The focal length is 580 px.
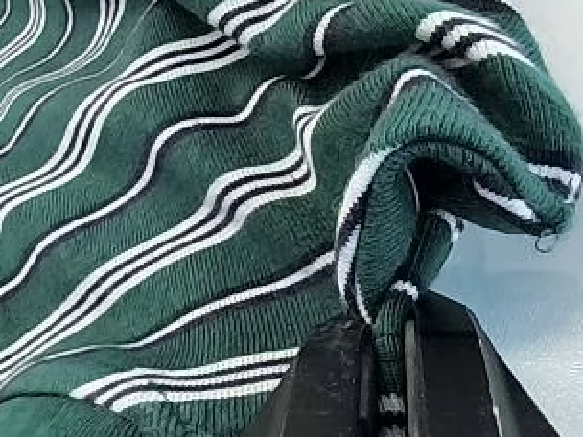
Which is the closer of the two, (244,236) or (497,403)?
(497,403)

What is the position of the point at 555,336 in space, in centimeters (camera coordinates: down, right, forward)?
(2.1, 4.8, 9.9)

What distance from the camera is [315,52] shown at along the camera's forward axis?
0.415ft

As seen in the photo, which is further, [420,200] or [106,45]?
[106,45]

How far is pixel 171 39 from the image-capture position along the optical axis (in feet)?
0.557

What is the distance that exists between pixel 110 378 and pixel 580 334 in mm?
96

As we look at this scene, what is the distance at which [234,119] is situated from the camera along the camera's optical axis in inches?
5.75

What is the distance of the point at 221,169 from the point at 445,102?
0.071 m

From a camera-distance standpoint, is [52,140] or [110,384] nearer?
[110,384]

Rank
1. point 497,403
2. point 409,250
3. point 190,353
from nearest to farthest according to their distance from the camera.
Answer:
point 497,403, point 409,250, point 190,353

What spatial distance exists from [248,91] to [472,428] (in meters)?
0.106

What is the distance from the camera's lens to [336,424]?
0.062m

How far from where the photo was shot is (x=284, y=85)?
13.7 centimetres

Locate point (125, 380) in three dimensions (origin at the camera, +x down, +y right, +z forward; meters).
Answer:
(0.035, -0.035, 0.125)

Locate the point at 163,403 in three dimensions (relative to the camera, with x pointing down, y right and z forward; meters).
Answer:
(0.037, -0.025, 0.116)

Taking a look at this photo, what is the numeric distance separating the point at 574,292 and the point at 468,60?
4.5 cm

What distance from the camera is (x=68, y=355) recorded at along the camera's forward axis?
0.480 feet

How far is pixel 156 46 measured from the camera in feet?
0.566

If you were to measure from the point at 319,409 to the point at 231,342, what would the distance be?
5.5 centimetres

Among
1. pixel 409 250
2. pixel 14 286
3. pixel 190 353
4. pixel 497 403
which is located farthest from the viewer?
pixel 14 286

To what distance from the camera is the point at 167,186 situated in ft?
0.503

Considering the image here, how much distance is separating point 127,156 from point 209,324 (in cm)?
6.2

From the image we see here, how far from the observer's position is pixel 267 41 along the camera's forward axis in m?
0.138
